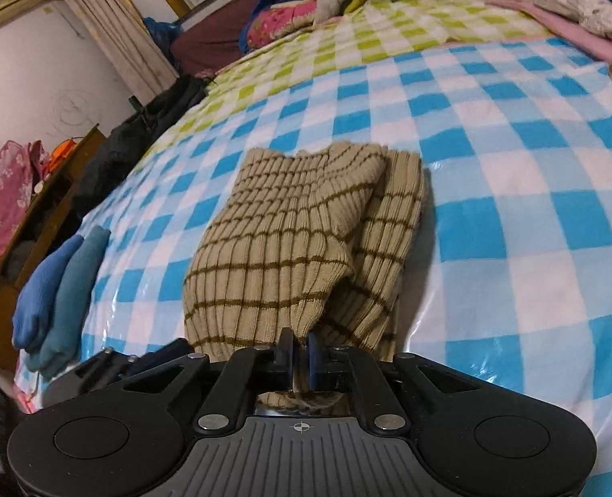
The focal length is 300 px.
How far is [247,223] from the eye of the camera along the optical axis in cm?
21.1

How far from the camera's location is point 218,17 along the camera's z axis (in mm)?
1622

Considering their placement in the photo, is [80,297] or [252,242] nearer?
[252,242]

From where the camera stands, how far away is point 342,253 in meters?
0.157

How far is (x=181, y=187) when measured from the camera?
0.520 metres

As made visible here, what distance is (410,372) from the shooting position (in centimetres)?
7.8

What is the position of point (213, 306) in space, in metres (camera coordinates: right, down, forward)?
(-0.054, 0.034, 0.169)

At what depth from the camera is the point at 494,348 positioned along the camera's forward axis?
6.38 inches

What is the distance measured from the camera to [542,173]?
0.203 metres

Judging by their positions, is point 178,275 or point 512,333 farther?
point 178,275

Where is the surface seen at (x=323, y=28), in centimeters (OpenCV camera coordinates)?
(6.7, -80.8, 88.5)

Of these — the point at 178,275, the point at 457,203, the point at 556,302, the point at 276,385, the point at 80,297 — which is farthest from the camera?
the point at 80,297

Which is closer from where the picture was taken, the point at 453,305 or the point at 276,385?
the point at 276,385

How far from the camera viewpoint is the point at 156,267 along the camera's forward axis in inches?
15.43

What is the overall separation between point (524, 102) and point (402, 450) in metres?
0.399

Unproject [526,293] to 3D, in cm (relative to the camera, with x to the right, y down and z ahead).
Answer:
(15.5, 3.0, 16.9)

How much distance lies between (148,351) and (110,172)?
0.804 m

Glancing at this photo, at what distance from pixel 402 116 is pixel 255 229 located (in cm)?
26.9

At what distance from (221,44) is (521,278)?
2342mm

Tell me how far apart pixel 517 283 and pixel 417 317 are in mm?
80

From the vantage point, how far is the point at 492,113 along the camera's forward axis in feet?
0.905

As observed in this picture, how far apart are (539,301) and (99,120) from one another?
2.624 m

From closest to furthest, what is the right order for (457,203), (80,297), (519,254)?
(519,254) < (457,203) < (80,297)
